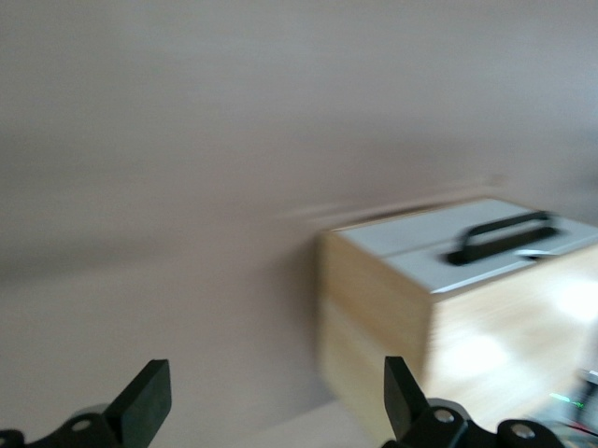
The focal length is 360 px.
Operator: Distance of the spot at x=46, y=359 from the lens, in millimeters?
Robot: Approximately 381 millimeters.
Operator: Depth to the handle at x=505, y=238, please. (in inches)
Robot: The depth is 16.5 inches.
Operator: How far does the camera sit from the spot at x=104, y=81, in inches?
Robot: It's roughly 12.8 inches from the lens.
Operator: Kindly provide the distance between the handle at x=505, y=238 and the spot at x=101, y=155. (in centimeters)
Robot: Estimated: 44.4 centimeters.
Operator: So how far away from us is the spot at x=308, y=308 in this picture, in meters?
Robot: The spot at x=308, y=308 sits about 0.530 meters away.
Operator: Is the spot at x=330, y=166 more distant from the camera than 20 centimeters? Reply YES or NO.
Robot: YES.
